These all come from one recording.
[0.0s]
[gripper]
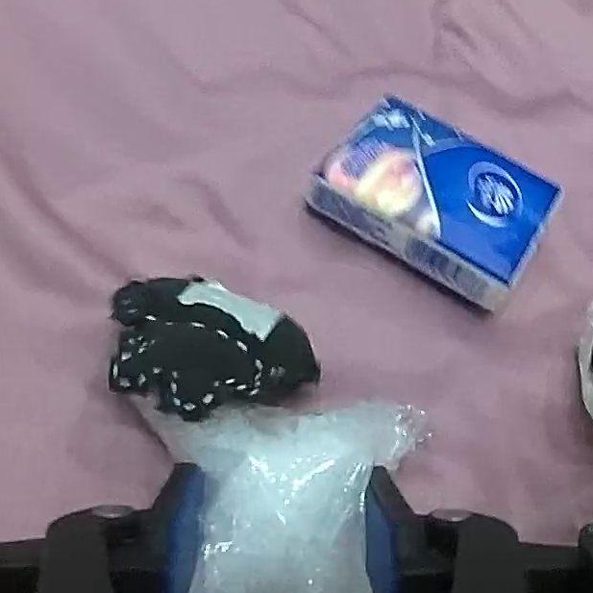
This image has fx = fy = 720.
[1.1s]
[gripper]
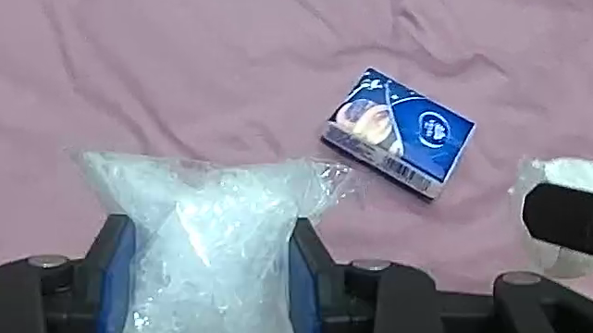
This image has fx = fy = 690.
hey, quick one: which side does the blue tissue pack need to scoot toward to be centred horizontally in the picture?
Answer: left
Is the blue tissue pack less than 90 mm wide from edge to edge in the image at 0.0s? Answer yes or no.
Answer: yes
